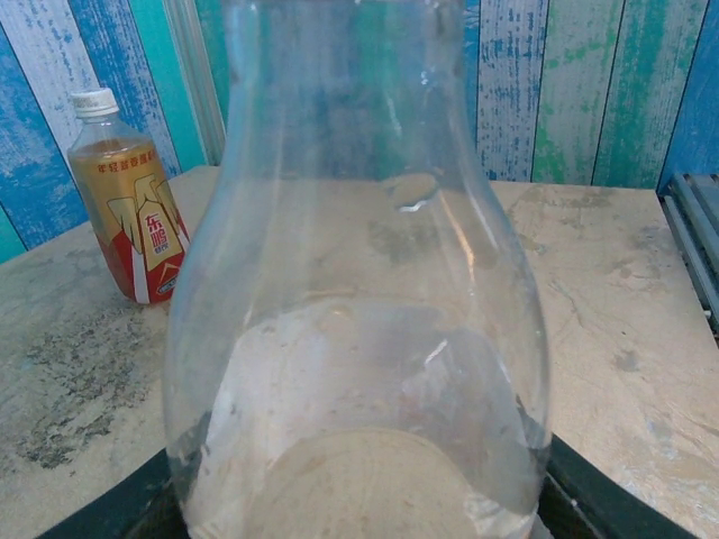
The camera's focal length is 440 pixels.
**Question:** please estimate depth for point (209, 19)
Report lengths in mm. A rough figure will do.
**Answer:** 706 millimeters.

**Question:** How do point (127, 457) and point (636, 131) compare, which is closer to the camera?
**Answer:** Point (127, 457).

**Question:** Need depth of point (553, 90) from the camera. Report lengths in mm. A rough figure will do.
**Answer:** 569 millimeters.

